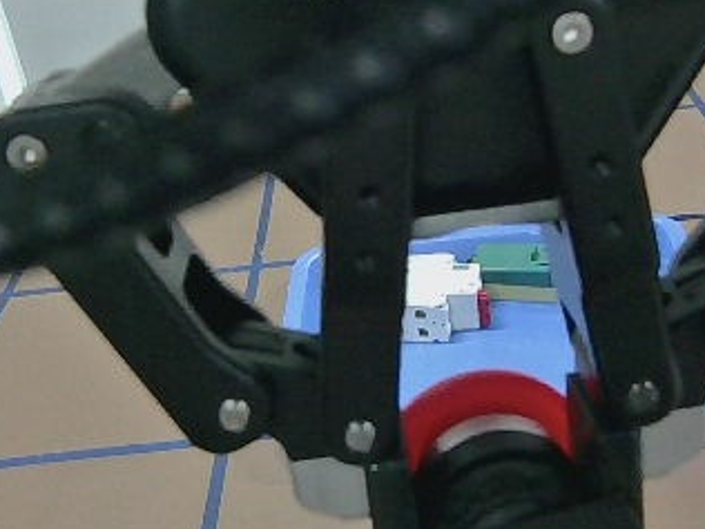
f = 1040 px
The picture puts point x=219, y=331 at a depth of 0.175 m.
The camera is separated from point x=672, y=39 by 0.146 m.
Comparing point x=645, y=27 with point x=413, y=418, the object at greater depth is point x=413, y=418.
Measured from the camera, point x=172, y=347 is 0.159 m away.
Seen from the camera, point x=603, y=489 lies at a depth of 0.171 m.
